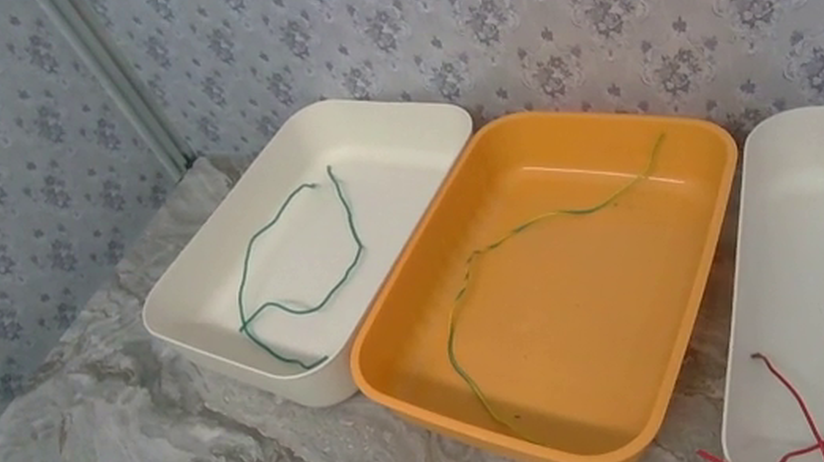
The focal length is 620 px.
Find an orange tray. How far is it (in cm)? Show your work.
Position in the image: (576, 312)
Endpoints: (419, 227), (695, 317)
Size in the image = sqrt((695 - 419)**2 + (317 - 227)**2) = 290 px
Actual size ~ 25.0 cm
Depth = focal length * actual size / size in the image = 620 * 25.0 / 290 = 53.4 cm
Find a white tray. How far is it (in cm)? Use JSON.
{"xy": [816, 235], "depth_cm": 51.9}
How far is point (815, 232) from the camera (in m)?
0.522
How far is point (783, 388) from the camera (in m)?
0.452
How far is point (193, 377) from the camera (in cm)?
66.0
